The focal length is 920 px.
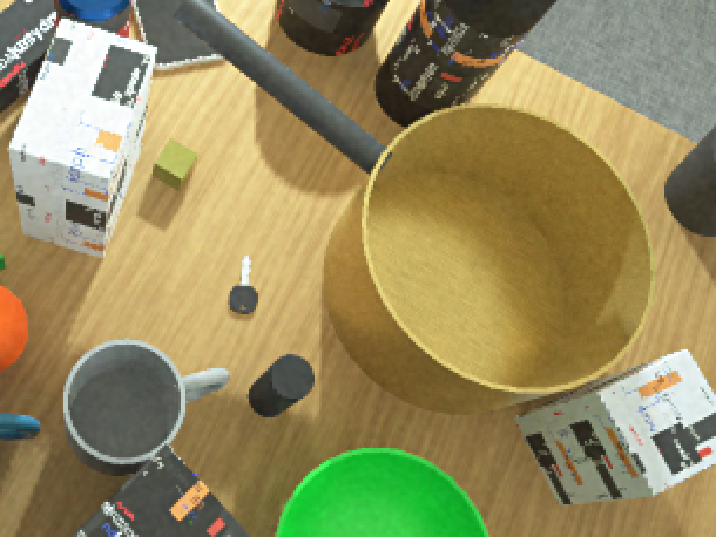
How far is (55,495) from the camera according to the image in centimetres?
60.6

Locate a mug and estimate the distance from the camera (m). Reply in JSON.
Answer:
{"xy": [127, 404], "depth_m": 0.632}

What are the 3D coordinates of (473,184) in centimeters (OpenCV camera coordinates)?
(9.1, -6.9, 76.1)

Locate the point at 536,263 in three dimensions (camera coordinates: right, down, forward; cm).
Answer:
(13.7, -0.5, 75.5)

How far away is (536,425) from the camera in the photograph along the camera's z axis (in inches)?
27.14

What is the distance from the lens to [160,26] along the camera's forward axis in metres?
0.720

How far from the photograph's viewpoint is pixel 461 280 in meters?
0.733

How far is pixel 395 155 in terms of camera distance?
677 mm

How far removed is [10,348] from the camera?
580mm

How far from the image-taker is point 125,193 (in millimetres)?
678

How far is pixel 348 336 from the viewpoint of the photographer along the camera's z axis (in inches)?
26.55
